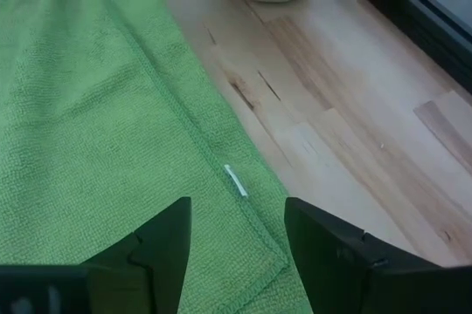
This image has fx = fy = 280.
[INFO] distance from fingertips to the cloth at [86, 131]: 11.6 cm
